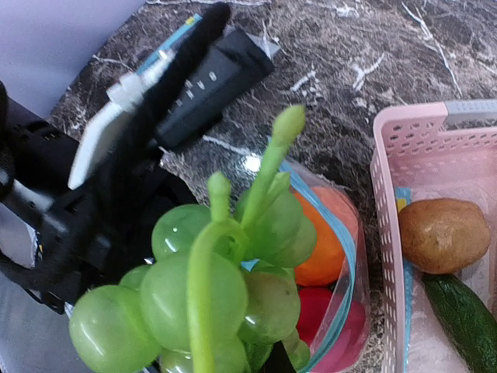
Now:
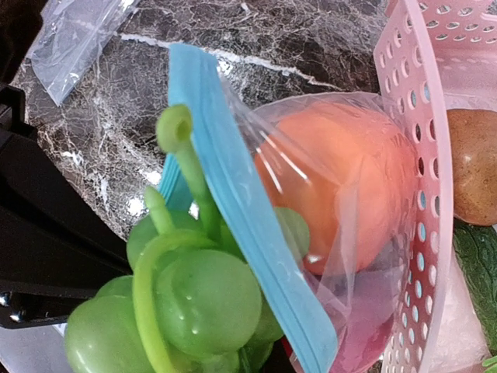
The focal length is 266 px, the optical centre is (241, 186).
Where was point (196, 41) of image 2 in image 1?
[258, 151]
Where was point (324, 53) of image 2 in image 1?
[342, 165]
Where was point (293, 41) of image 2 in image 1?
[322, 157]
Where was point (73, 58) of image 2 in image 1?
hidden
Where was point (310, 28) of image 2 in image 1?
[333, 148]
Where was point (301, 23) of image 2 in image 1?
[328, 144]
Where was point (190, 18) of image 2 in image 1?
[254, 133]
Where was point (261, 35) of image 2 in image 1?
[301, 151]
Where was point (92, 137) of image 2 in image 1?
hidden
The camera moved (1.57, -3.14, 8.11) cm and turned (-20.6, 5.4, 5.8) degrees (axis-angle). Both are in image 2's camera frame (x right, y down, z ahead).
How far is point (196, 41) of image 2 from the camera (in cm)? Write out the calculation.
In image 1: (258, 151)
Lens distortion: too large to triangulate
Depth by eye ≈ 16.6 cm
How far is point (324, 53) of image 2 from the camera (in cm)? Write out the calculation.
In image 1: (342, 165)
Lens distortion: too large to triangulate
Depth by eye ≈ 15.0 cm
